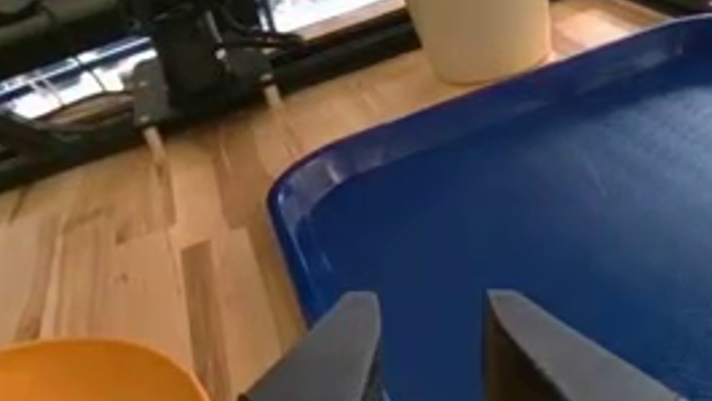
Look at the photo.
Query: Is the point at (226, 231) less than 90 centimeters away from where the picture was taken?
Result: Yes.
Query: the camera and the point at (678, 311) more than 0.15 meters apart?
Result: Yes.
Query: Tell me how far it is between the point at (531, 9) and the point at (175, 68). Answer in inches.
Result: approx 11.7 inches
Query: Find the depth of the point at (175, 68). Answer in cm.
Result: Its depth is about 72.9 centimeters.
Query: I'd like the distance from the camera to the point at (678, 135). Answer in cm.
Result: Looks like 50.7 centimeters.
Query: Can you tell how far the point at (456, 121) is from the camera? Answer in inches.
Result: The camera is 22.7 inches from the point at (456, 121).
